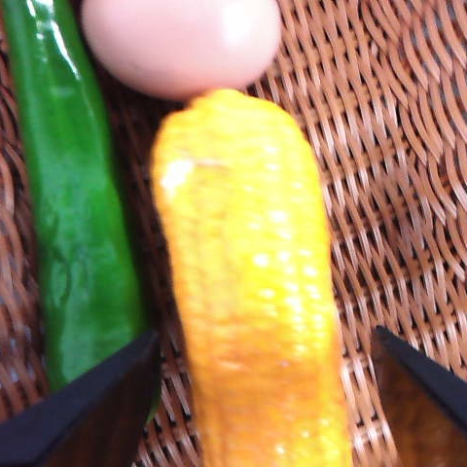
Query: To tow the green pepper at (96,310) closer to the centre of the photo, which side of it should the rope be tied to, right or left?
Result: right
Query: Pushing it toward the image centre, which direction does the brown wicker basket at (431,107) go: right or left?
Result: left
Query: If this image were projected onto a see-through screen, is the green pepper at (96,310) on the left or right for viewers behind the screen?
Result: right
